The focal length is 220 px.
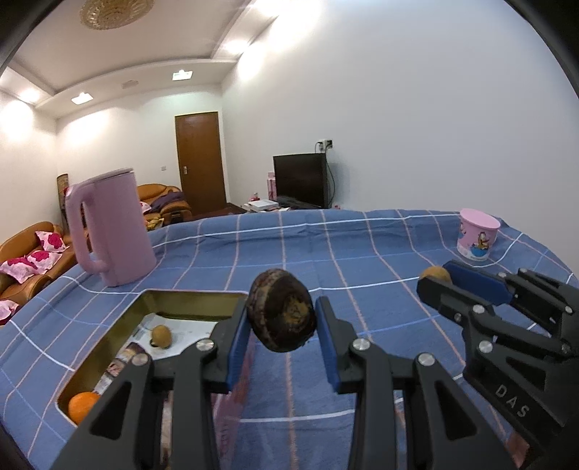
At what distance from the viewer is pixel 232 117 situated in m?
3.35

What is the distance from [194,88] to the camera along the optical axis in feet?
10.87

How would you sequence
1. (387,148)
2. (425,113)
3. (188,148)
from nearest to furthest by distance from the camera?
(425,113) → (387,148) → (188,148)

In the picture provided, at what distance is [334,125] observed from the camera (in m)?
1.50

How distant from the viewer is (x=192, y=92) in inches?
130.99

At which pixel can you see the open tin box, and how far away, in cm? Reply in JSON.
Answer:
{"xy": [188, 306], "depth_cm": 24.9}

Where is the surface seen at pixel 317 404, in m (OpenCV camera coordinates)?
(0.028, 0.129, 0.146)

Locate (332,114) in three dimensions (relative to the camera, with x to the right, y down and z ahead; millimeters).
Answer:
(382, -1042, 1485)

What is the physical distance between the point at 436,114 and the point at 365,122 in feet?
1.76

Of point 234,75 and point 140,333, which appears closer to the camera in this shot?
point 140,333

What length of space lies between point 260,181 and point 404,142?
2.19m

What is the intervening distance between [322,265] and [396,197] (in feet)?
3.70

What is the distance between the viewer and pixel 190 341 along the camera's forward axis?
221 mm

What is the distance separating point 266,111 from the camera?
7.609ft

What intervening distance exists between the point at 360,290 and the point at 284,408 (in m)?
0.20

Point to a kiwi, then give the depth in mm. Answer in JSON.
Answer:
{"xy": [161, 336], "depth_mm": 203}

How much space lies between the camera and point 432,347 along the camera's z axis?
0.585ft

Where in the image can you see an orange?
(81,407)

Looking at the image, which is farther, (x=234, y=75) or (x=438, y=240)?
(x=234, y=75)

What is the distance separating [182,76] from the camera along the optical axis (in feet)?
9.16
